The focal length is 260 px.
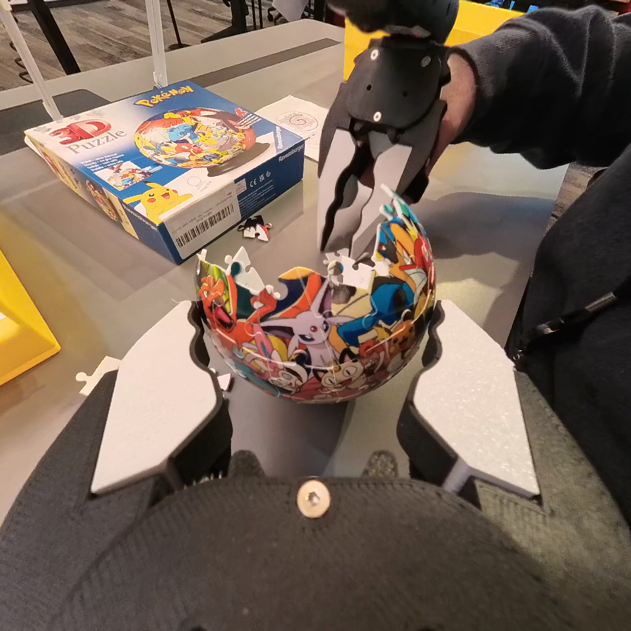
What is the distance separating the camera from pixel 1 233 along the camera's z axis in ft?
0.830

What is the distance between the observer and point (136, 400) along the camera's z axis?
0.237 feet

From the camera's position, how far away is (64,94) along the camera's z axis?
1.345 feet

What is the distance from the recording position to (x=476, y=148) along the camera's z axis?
41.2 cm

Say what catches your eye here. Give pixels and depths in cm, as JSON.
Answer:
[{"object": "grey table", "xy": [102, 273], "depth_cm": 23.6}, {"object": "partly built puzzle ball", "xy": [317, 334], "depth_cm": 9.7}, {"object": "yellow bin", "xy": [20, 324], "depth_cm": 15.0}, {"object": "blue puzzle box", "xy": [164, 160], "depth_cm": 24.9}]

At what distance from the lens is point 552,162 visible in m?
0.285

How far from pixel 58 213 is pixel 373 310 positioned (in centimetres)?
35.0

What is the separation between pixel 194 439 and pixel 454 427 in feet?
0.207

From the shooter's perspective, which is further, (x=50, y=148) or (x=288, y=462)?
(x=50, y=148)

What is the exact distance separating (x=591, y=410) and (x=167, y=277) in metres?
0.320

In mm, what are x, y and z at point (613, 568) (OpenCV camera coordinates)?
(49, 42, 44)

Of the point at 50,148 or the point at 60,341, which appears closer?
the point at 60,341

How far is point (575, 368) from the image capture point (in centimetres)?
17.0

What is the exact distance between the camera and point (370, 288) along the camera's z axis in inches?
3.76

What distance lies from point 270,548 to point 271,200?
31.8cm

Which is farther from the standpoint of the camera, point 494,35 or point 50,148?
point 50,148

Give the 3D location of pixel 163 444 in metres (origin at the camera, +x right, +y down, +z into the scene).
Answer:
(-0.035, 0.030, 0.062)

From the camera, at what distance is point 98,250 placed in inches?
9.83
